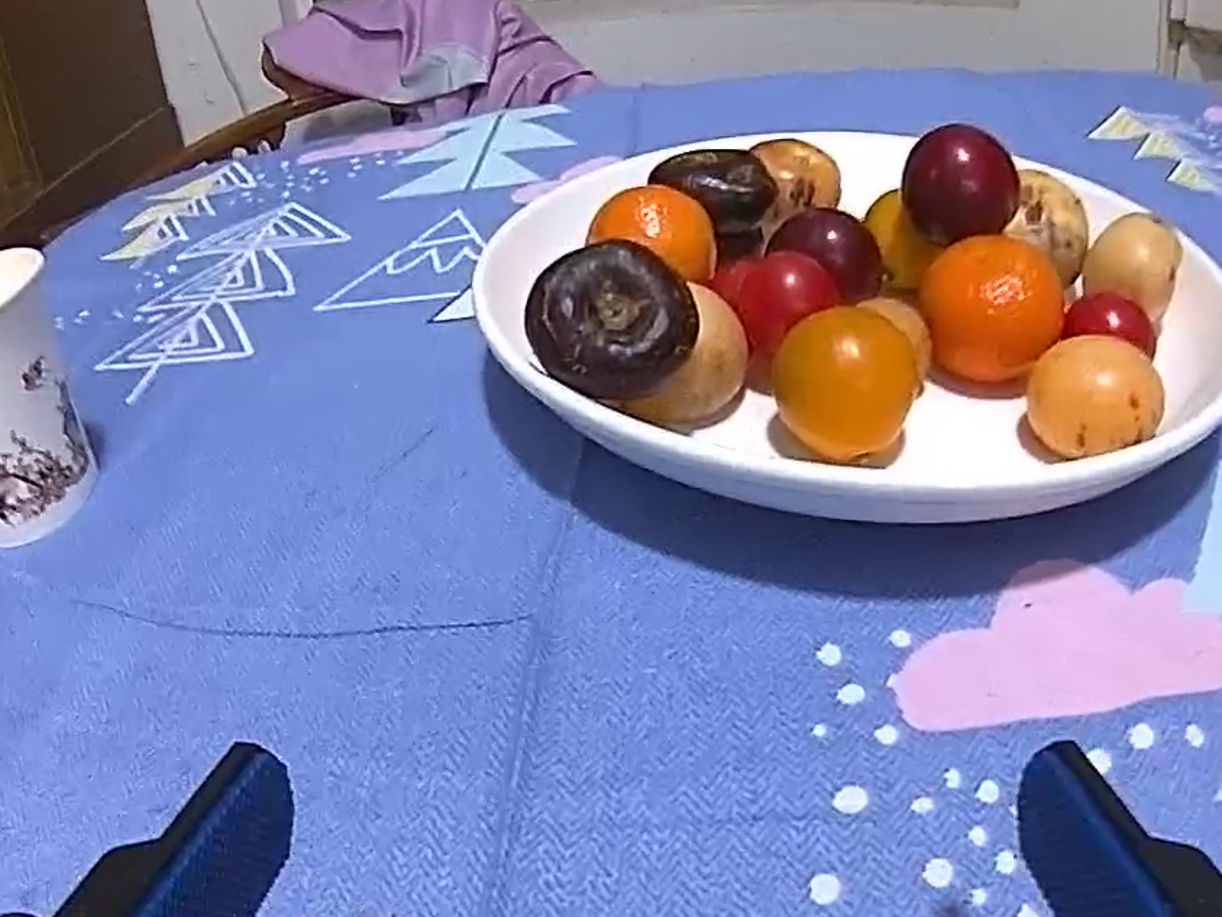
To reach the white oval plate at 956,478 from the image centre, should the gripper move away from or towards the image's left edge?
away from
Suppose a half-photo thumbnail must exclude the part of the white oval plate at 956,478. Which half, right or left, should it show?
left
